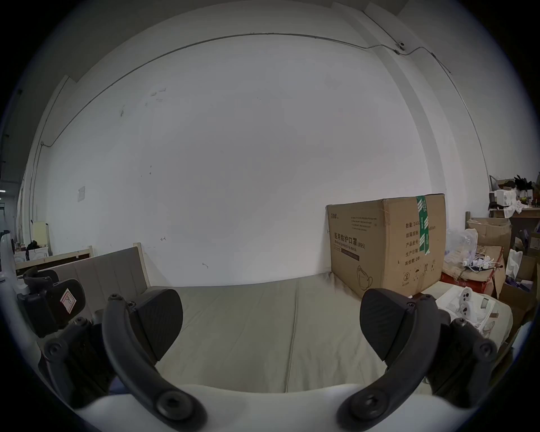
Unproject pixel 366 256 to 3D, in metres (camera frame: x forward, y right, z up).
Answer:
(0.649, 0.453, -0.190)

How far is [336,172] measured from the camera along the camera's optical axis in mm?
1102

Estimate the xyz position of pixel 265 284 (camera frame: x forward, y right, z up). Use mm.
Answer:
(1035, -33, -472)

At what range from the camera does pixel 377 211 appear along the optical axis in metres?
0.547

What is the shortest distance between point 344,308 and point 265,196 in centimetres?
83.3

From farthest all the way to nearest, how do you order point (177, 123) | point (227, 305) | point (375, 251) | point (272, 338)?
point (177, 123) > point (227, 305) > point (375, 251) > point (272, 338)

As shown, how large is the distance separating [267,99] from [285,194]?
0.807 m

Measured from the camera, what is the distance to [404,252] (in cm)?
50.7

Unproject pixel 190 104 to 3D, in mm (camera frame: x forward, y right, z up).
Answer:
(1043, -682, 960)

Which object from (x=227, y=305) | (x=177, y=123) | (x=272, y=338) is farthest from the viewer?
(x=177, y=123)

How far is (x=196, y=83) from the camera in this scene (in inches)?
40.90

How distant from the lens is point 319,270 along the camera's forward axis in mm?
1115

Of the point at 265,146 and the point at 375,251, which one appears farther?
the point at 265,146

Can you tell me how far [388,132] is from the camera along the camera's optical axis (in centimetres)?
109.4

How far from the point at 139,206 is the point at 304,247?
1365 millimetres

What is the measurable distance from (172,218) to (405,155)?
213.5 cm

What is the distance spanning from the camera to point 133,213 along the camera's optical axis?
1037 mm

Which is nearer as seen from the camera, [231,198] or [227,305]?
[227,305]

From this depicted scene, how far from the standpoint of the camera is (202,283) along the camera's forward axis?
107.3cm

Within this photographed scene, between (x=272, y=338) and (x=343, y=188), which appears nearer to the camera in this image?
(x=272, y=338)

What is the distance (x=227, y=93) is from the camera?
105.4 cm

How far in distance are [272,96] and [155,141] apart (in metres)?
1.058

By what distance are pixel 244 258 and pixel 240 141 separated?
0.845 meters
